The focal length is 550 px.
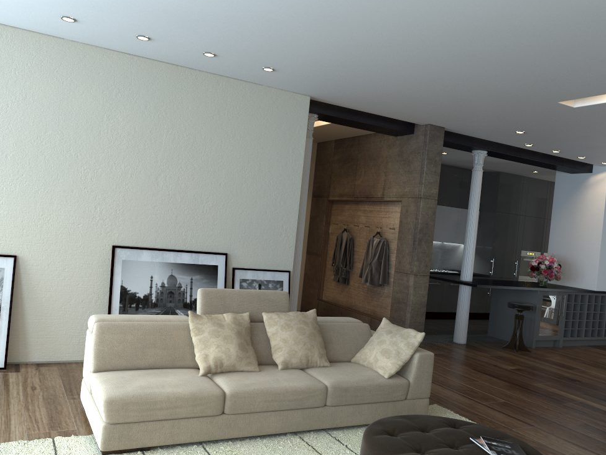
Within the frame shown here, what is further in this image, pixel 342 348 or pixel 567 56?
pixel 342 348

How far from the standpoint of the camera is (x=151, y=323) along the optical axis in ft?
13.3

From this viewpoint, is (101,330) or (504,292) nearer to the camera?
(101,330)

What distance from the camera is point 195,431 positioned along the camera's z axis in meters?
3.56

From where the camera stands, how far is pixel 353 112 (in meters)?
6.95

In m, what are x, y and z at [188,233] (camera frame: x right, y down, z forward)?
(-1.18, 0.06, 5.73)

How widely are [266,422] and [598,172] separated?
781cm

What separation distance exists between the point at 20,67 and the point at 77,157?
2.95 feet

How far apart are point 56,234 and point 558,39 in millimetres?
4494

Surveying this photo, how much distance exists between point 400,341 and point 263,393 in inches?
51.7

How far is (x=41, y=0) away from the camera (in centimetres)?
418

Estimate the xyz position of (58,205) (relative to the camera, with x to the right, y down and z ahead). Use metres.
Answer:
(-2.27, -0.21, 5.13)

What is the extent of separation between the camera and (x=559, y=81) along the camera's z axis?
4.82 meters

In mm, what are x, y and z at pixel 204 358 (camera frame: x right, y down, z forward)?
(-703, 932, 3933)

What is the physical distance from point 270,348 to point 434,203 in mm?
3736

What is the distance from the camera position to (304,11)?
12.6 ft

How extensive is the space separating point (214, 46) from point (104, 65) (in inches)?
46.4

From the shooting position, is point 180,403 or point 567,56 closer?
point 180,403

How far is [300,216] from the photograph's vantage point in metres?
6.81

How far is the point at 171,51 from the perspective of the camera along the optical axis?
16.8 ft

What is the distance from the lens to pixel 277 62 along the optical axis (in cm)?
514

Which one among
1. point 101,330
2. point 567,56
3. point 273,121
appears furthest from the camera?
point 273,121

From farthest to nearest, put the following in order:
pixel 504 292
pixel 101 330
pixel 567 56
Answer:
1. pixel 504 292
2. pixel 567 56
3. pixel 101 330
